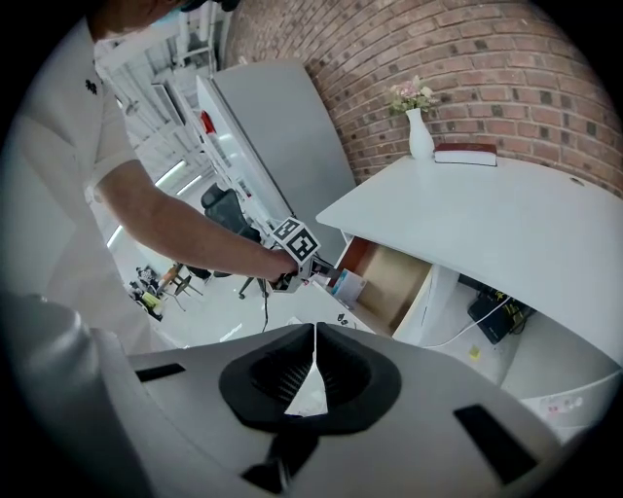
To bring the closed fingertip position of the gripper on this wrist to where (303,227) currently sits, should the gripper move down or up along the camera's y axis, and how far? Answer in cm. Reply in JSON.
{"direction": "up", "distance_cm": 9.8}

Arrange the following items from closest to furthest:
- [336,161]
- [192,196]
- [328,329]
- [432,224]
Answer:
[328,329] < [432,224] < [336,161] < [192,196]

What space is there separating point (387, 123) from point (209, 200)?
5.859 ft

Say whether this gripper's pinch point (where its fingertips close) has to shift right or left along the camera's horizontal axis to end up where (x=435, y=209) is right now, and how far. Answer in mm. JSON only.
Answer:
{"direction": "right", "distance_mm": 282}

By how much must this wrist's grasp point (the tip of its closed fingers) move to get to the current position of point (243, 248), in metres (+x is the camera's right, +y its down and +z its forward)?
(-0.120, -0.054, 0.149)

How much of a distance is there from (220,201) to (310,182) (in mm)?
1198

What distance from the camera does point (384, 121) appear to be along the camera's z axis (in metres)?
0.576

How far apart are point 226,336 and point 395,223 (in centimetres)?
188.2

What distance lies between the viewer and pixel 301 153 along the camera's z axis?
2.404ft

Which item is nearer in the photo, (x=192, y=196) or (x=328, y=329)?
(x=328, y=329)

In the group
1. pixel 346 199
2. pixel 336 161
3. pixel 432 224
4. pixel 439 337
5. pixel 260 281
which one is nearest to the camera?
pixel 432 224

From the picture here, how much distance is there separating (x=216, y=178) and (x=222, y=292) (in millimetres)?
4132

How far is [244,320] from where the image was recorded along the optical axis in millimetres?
1429

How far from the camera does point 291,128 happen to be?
2.162 ft

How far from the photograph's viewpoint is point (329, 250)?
1054mm

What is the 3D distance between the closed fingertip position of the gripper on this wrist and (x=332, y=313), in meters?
1.085

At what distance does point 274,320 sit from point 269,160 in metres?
1.282

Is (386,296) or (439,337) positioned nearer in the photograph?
(386,296)

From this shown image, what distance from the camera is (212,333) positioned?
148.2 centimetres

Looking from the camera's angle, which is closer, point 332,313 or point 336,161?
point 336,161

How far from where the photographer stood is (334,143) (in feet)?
2.656

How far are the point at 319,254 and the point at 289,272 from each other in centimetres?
69.8

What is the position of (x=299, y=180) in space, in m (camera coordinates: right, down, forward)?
(-0.078, -0.387, 0.781)

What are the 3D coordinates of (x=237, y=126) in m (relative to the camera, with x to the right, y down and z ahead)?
(-0.360, -0.579, 0.531)

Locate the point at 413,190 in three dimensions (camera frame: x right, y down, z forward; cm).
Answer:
(28.9, -17.0, 36.1)

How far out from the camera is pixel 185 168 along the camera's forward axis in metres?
3.171

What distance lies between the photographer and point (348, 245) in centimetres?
54.6
